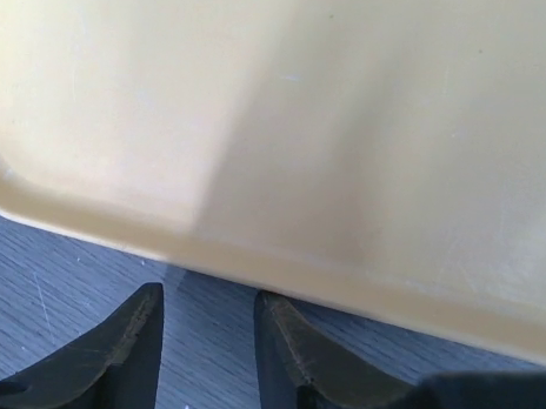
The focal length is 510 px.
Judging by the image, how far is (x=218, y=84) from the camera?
14.1cm

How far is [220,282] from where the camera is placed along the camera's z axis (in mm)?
152

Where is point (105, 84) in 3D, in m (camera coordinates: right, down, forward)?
(-0.049, -0.035, 0.147)

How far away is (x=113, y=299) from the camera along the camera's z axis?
0.160 metres

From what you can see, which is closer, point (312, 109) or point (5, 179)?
point (312, 109)

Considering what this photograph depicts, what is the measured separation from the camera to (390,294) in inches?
5.50

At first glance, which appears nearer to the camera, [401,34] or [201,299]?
[401,34]

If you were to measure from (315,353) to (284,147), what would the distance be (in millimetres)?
64

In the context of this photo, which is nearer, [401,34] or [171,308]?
[401,34]

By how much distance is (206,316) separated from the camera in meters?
0.155

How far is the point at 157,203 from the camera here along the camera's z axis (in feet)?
0.493

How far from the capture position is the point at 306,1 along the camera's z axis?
133 mm

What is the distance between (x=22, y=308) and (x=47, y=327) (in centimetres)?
1.1

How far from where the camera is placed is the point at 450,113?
131mm

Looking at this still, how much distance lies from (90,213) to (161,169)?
2.8 cm

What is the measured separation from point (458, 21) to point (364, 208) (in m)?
0.049

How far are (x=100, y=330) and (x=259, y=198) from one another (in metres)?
0.060

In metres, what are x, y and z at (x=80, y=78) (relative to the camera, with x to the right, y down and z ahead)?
(-0.057, -0.038, 0.149)

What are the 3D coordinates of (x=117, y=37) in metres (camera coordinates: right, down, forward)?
(-0.045, -0.048, 0.144)

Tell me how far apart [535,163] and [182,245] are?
0.093 m

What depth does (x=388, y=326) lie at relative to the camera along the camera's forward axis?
14.4 cm
